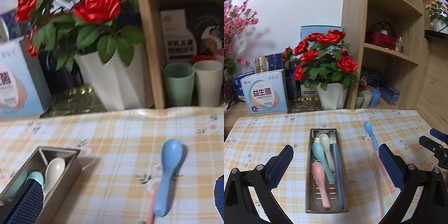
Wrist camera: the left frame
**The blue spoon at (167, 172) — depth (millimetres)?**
348 millimetres

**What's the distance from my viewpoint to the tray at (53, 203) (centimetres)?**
32.7 centimetres

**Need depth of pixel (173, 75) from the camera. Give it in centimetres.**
53.1 centimetres

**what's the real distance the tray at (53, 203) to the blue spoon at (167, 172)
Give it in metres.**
0.178 metres

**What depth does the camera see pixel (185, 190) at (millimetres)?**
326 millimetres

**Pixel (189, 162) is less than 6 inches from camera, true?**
No

